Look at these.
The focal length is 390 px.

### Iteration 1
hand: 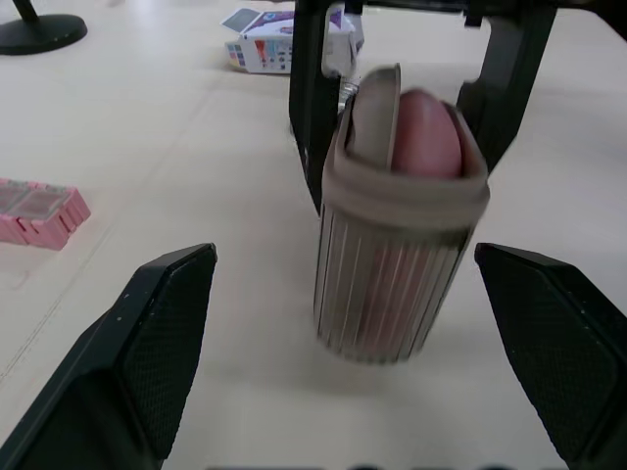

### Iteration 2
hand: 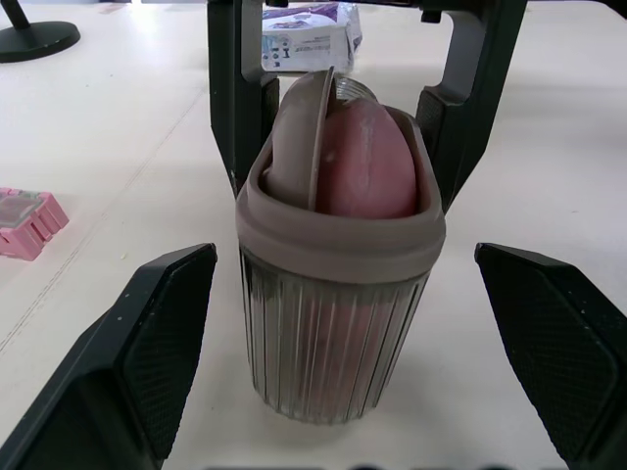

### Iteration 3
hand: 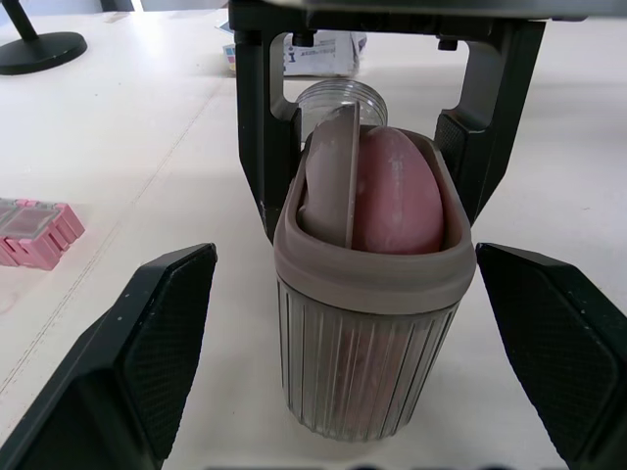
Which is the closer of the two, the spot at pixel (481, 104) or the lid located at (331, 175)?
Going with the lid located at (331, 175).
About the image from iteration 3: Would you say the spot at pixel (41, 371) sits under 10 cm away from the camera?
Nope
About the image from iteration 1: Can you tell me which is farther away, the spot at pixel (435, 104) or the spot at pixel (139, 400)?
It would be the spot at pixel (435, 104).
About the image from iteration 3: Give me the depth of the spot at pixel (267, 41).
9.1 cm or so.
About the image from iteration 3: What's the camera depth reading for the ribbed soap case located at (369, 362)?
Maybe 8.6 cm.
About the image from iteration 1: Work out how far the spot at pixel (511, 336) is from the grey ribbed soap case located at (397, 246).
It's about 3.3 cm.
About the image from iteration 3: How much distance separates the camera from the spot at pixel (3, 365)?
The depth is 15.6 cm.
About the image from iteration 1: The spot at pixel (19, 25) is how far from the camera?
Roughly 42.8 cm.
